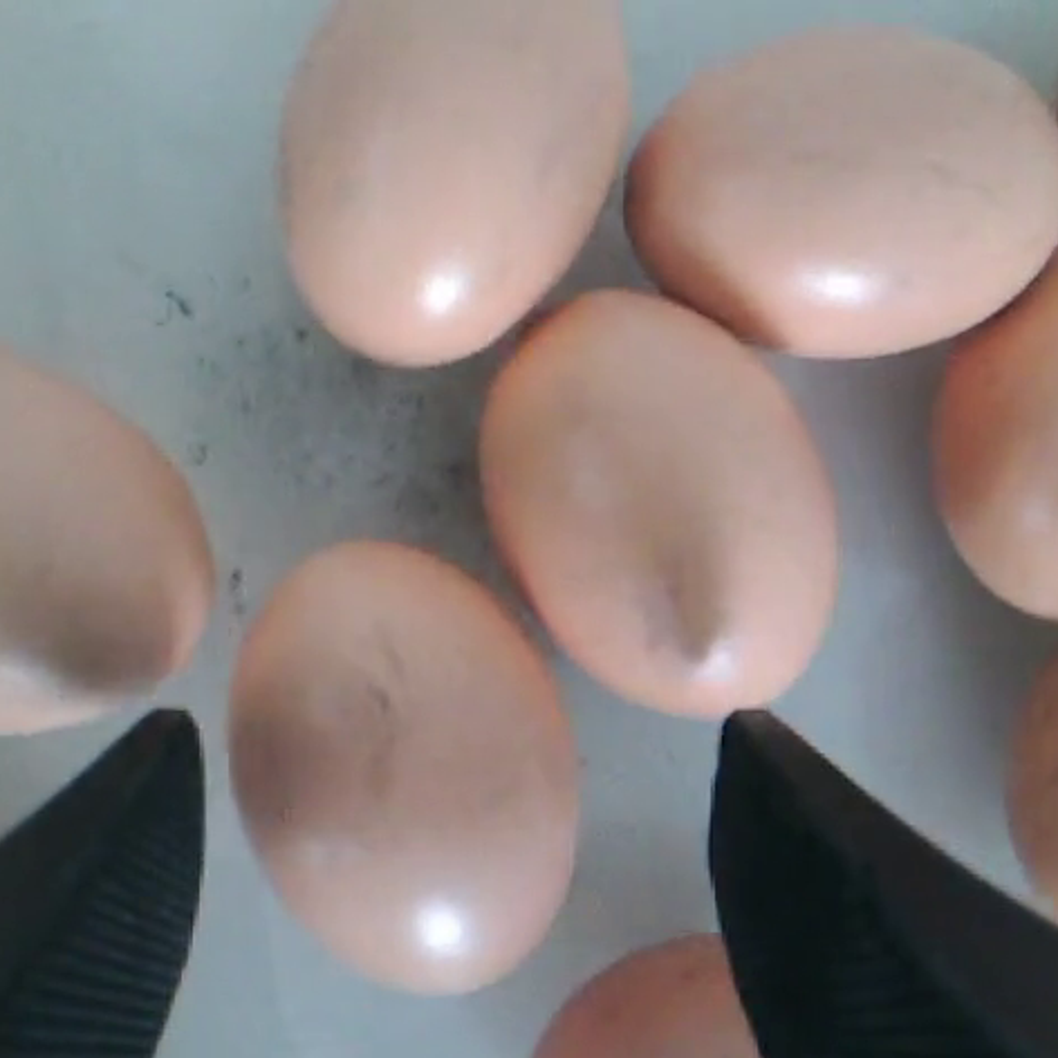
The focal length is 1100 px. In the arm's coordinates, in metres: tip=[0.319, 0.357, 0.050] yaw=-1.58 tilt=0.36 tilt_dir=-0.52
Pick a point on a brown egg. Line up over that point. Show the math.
Brown egg: pixel (850, 191)
Spot straight below the gripper: (471, 783)
Offset right in the picture ≈ 0.043 m
Offset up in the picture ≈ 0.067 m
Picture right, in the arm's axes = (cos(yaw), sin(yaw)) = (cos(-1.58), sin(-1.58)) = (-0.009, -1.000)
Picture up, in the arm's axes = (-sin(yaw), cos(yaw)) = (1.000, -0.009)
Move = offset right * picture right + offset up * picture up = 0.043 * (-0.009, -1.000) + 0.067 * (1.000, -0.009) = (0.067, -0.044) m
New position = tip + move = (0.319, 0.357) + (0.067, -0.044) = (0.386, 0.313) m
Distance to move = sqrt(0.067^2 + (-0.044)^2) = 0.080 m
Lined up before the move (within 0.02 m)? 0.080 >= 0.02, so no
